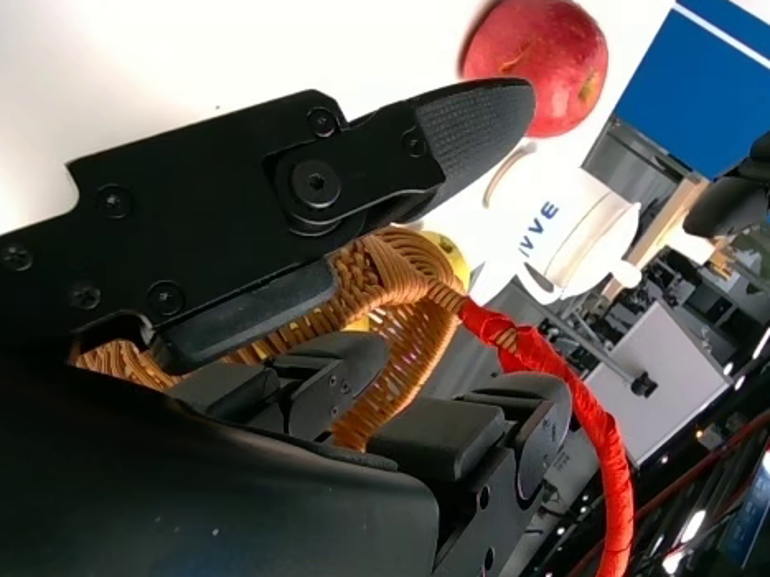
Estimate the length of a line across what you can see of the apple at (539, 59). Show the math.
Actual size ≈ 8.0 cm
Edges: (484, 10), (594, 107)
Apparent size = √((594 - 484)² + (107 - 10)²) = 147 px
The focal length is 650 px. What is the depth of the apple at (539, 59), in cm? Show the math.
Depth = focal length × actual size / apparent size = 650 × 8.0 / 147 = 35.4 cm
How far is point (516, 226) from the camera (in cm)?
50.3
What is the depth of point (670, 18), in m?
1.143
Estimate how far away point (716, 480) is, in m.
5.041
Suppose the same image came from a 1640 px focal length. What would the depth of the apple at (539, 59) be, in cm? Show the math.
Depth = focal length × actual size / apparent size = 1640 × 8.0 / 147 = 89.3 cm
